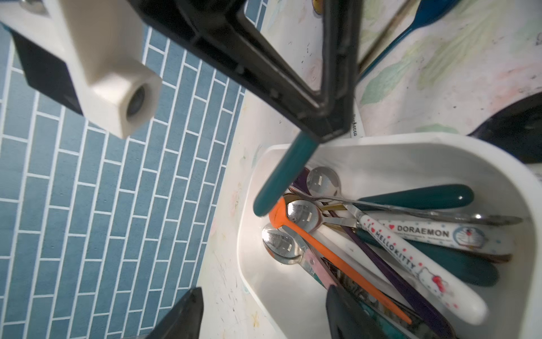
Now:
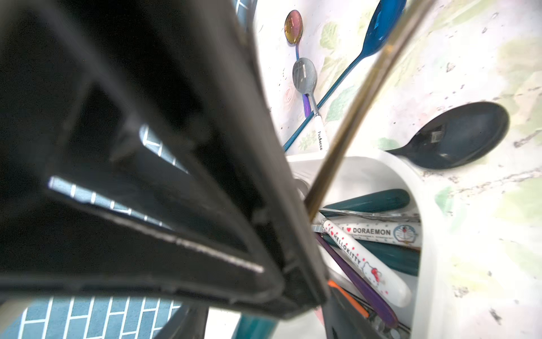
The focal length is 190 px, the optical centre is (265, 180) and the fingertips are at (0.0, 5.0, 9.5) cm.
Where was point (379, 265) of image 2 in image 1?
[443, 273]
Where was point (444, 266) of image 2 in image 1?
out of view
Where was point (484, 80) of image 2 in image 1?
out of view
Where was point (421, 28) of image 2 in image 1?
out of view
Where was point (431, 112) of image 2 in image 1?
[510, 94]
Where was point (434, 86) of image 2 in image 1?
[515, 62]
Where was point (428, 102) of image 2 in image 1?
[506, 82]
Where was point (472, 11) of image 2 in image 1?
out of view
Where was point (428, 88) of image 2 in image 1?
[507, 65]
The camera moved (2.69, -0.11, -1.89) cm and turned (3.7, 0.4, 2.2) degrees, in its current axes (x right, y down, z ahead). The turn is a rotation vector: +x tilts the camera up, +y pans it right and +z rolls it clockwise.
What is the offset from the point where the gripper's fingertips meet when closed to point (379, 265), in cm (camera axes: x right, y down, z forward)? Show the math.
In image 1: (443, 273)
Lens distortion: small
Corrected for the turn = (443, 273) rotated by (-3.7, -0.4, -2.2) degrees = (450, 281)
Parallax in x = 450 − 379 = 71 px
Pixels from centre = 450 − 265 = 185 px
Depth = (focal length × move right − pixels from centre × move ahead) ÷ parallax = (190 × 2.69 − 185 × (-1.89)) ÷ 71 = (511.1 − (-349.65)) ÷ 71 = 860.75 ÷ 71 = 12.1 cm
Right of the camera ≈ 7.3 cm
Down from the camera ≈ 5.0 cm
From the fingertips = (right, down, depth) − fingertips = (7.3, 5.0, 12.1) − (0.0, 5.0, 9.5) = (7.3, 0.0, 2.6) cm
Would closing now pinch that exact spot? no
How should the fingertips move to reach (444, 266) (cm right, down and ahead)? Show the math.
In image 1: out of view, so can't triangulate
Estimated depth ≈ 8.2 cm
Right of the camera ≈ 7.8 cm
Down from the camera ≈ 3.5 cm
From the fingertips = (right, down, depth) − fingertips = (7.8, 3.5, 8.2) − (0.0, 5.0, 9.5) = (7.8, -1.5, -1.3) cm
Would closing now pinch that exact spot? no
